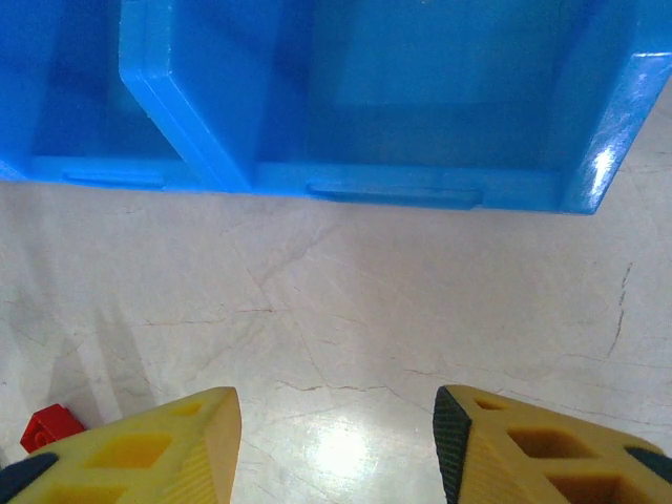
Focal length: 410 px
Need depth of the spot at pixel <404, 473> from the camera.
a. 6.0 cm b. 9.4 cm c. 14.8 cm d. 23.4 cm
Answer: d
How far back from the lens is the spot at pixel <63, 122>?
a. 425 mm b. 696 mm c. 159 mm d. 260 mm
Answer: d
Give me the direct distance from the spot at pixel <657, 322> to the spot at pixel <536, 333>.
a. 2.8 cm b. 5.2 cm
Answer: b
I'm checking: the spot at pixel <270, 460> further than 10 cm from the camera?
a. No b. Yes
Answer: b
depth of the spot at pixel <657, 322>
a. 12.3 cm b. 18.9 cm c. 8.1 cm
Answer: b
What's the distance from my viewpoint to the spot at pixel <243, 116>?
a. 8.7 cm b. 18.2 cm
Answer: b
